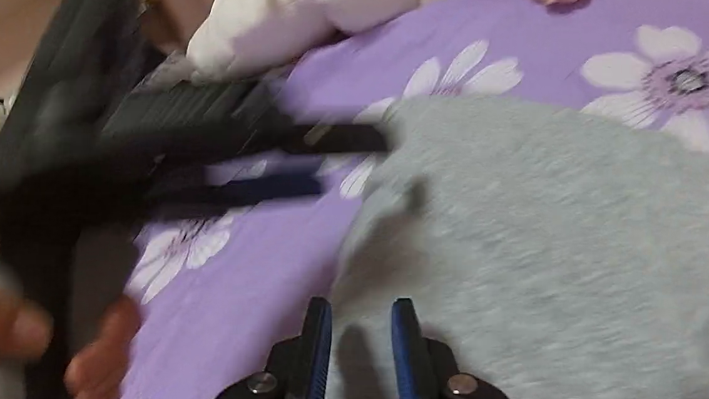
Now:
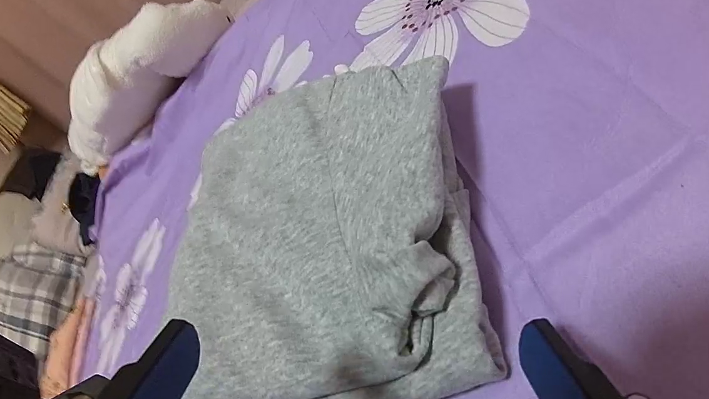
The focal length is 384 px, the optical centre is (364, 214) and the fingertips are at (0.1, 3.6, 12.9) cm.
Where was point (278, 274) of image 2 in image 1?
[550, 313]
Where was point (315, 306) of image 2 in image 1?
[604, 375]
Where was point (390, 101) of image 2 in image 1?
[686, 181]
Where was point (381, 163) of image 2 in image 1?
[696, 246]
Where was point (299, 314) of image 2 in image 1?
[567, 374]
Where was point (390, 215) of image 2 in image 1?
out of view
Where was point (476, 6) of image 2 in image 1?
out of view
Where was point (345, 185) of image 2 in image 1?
[651, 249]
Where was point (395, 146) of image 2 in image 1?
[706, 234]
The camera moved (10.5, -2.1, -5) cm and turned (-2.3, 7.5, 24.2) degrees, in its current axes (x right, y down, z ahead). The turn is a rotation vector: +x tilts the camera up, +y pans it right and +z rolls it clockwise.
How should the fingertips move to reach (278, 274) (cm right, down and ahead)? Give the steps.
Match in image 1: (550, 313)
Lens distortion: too large to triangulate
Estimated depth ≈ 18.6 cm
Right of the camera ≈ -4.3 cm
Down from the camera ≈ 3.0 cm
Offset = (right, down, depth) - fingertips = (-4.3, 3.0, 18.6) - (0.1, 3.6, 12.9) = (-4.4, -0.6, 5.7) cm
Would closing now pinch that exact spot? no
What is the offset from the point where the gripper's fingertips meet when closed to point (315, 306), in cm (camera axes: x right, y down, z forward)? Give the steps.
Match in image 1: (604, 375)
Lens distortion: too large to triangulate
Estimated depth ≈ 16.7 cm
Right of the camera = (x - centre x) · depth / focal length = (315 - 364) · 16.7 / 384 = -2.1 cm
Down from the camera = (y - centre y) · depth / focal length = (306 - 214) · 16.7 / 384 = 4.0 cm
Offset = (right, down, depth) - fingertips = (-2.1, 4.0, 16.7) - (0.1, 3.6, 12.9) = (-2.2, 0.4, 3.8) cm
Would closing now pinch that exact spot? no
